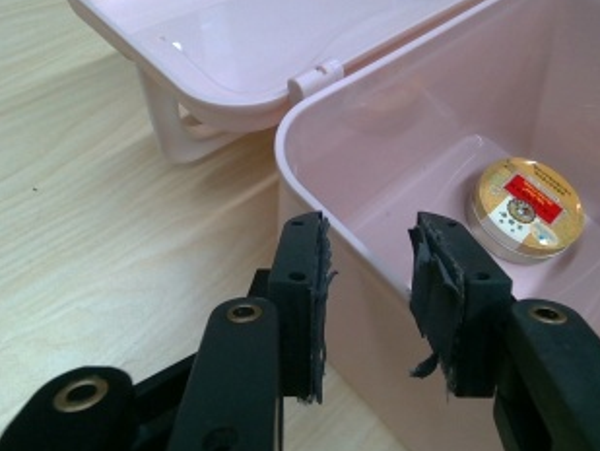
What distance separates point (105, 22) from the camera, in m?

0.185 m.

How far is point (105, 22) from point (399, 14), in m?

0.136 m.

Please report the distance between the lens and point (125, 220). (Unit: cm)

25.7 cm.

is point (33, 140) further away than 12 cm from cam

Yes.

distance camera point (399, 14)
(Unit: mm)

210 mm.

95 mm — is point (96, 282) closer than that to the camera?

No.

